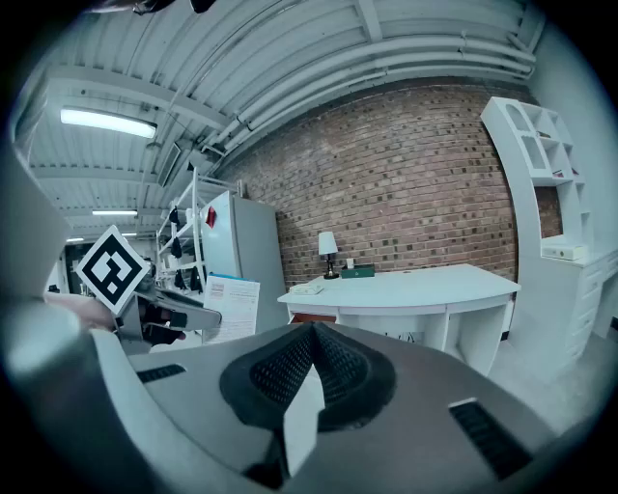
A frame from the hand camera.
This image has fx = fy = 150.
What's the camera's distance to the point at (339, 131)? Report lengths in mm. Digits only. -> 1240
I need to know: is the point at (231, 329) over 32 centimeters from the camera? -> No
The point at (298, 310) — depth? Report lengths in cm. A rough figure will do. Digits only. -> 84
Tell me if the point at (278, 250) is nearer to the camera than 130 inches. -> Yes
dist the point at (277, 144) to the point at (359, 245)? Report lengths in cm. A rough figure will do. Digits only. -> 157
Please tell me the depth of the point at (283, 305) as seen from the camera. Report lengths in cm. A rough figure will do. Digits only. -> 146
